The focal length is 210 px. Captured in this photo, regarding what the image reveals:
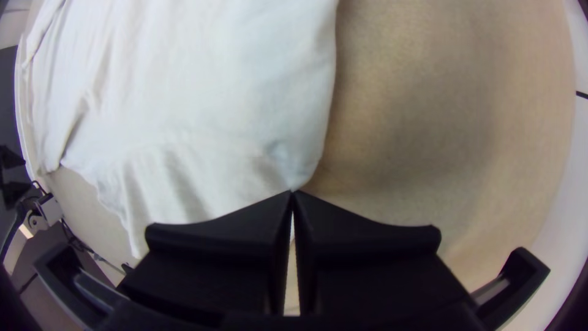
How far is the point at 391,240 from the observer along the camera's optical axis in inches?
1.45

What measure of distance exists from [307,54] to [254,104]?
36mm

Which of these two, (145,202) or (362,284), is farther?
(145,202)

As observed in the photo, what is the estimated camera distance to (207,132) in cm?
11.2

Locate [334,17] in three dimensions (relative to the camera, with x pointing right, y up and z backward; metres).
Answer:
(0.019, 0.058, -0.086)

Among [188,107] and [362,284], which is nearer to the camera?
[362,284]

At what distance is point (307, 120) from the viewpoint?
0.10 m

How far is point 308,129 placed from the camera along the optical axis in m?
0.10

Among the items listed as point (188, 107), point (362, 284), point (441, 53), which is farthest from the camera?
point (188, 107)

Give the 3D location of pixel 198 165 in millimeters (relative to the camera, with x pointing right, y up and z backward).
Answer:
(-59, -15, -119)

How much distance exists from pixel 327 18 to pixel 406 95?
5.4cm

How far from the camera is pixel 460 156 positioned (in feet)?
0.32

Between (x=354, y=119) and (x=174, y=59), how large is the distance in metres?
0.11

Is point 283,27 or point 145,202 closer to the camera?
point 283,27

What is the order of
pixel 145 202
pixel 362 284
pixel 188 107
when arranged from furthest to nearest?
pixel 145 202
pixel 188 107
pixel 362 284

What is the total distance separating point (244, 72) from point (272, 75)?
0.050ft

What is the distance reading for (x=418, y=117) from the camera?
0.317ft

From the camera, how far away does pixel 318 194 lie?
0.381ft

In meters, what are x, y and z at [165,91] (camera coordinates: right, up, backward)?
(-0.079, 0.030, -0.109)

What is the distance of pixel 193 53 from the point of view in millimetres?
101

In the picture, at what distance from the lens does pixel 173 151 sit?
0.12 meters

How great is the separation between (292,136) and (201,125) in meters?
0.05

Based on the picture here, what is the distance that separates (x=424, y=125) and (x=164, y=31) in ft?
0.53
